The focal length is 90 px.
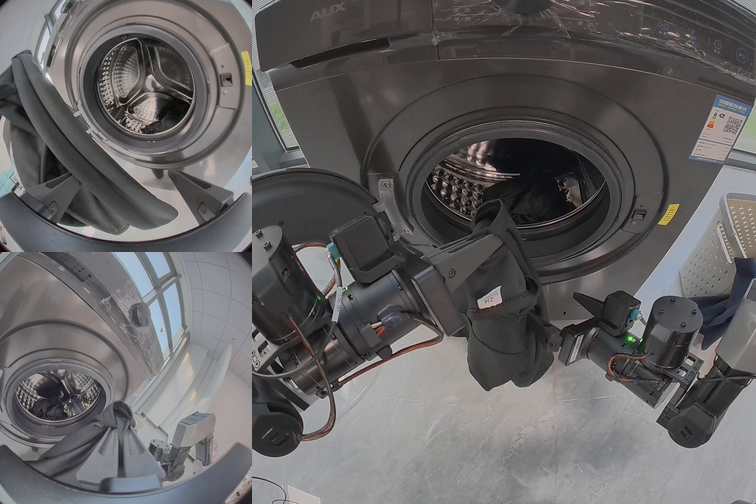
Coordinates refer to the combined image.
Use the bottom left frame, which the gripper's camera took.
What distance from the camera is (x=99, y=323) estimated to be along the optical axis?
0.455 ft

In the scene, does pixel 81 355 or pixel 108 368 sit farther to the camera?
pixel 108 368

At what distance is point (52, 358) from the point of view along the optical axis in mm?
120

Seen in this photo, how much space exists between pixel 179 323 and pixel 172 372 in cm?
138.1

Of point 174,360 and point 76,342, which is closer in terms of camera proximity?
point 76,342

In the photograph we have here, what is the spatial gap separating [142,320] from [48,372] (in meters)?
0.480

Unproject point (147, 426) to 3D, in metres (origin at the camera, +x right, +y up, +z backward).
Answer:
(0.587, -1.299, -2.082)

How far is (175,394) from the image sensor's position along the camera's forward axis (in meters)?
2.147

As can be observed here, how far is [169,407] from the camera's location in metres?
2.122

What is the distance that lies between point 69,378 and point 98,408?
0.273 meters

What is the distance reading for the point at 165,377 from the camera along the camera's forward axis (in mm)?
2312

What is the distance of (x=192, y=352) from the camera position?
224.9cm

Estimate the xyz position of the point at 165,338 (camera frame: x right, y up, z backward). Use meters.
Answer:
(0.934, 0.903, -1.786)

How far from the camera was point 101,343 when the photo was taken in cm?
17.4

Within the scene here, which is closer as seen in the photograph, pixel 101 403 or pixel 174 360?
pixel 101 403

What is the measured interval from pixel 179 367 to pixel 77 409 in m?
2.662

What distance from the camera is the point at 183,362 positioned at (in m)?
2.273

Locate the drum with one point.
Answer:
(56,393)
